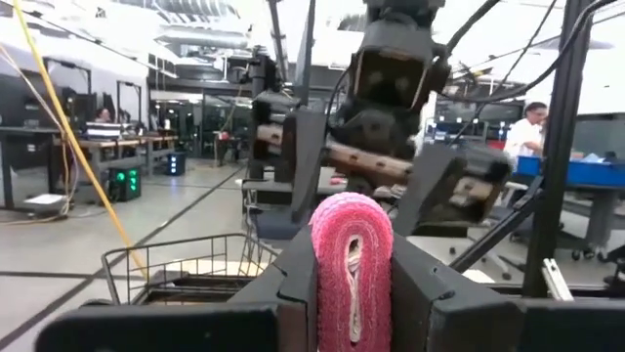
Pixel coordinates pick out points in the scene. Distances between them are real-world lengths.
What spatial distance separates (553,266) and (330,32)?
4707 mm

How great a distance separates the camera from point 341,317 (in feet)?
0.269

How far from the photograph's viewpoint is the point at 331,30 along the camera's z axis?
4666 mm

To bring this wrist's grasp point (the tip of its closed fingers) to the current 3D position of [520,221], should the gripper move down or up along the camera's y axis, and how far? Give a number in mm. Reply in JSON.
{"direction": "down", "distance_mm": 59}

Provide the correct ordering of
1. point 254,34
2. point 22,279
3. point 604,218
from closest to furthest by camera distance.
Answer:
point 22,279 < point 604,218 < point 254,34

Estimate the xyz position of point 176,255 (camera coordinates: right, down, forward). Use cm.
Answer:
(-115.9, 63.6, 262.8)

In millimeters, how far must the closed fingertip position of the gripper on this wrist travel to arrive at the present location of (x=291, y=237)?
1859

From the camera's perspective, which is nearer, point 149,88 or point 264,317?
point 264,317

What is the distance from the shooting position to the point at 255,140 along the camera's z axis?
23.9cm

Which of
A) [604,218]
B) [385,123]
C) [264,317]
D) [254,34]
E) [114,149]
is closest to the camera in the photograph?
[264,317]

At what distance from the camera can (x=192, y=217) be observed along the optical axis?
3.698 m

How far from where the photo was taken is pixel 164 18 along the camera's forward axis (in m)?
4.889

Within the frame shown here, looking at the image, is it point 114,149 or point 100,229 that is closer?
point 100,229

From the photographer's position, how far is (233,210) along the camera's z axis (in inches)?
161.75

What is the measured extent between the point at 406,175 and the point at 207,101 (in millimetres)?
5853

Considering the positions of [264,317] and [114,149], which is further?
[114,149]

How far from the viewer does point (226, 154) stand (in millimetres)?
6004

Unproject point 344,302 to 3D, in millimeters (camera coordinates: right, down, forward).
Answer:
(8, 32, 82)

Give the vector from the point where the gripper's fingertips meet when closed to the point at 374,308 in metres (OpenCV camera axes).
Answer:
(0.005, 0.015, -0.027)

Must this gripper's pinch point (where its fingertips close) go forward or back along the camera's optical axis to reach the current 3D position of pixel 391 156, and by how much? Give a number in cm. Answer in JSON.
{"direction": "forward", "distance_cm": 11.1}

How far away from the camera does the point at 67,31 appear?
4.189m

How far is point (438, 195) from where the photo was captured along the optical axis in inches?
7.66

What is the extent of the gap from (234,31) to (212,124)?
5.321 ft

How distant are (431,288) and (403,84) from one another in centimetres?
17.2

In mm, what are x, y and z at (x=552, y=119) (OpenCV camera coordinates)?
(430, -108, 568)

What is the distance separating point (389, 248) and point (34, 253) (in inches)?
131.82

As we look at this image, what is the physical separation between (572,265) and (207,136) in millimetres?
5427
